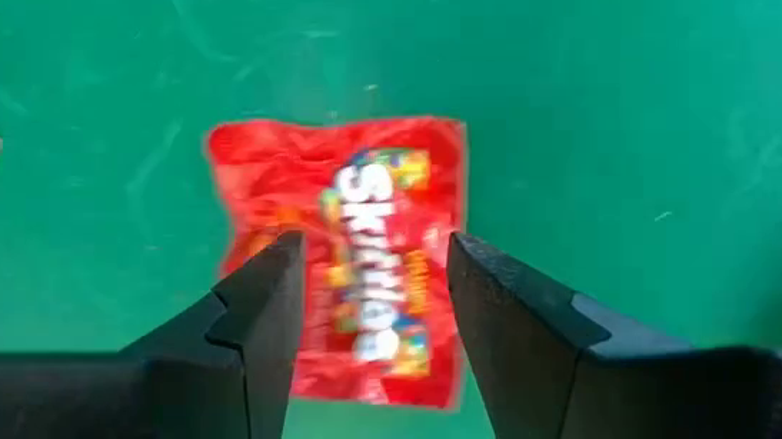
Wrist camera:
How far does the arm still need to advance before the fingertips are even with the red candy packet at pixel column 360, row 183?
2.4 cm
